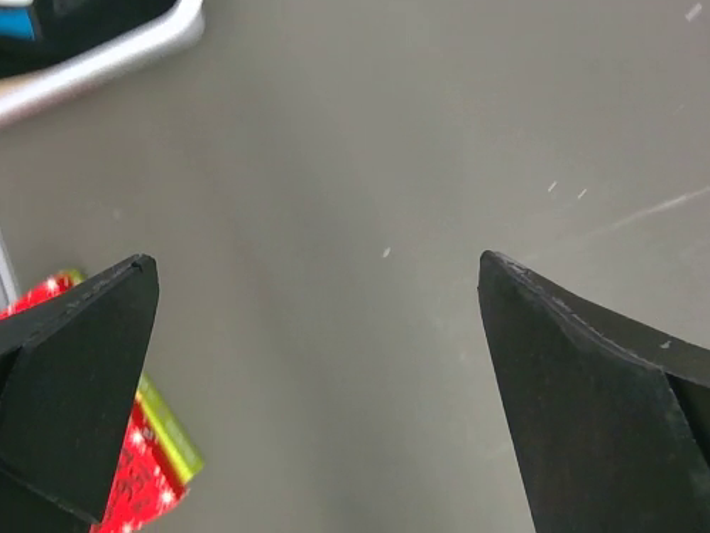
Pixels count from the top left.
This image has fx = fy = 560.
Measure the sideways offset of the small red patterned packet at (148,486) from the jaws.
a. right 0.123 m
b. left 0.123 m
b
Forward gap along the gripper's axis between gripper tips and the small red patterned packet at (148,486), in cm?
1.6 cm
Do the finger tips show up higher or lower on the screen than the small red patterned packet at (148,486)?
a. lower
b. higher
b
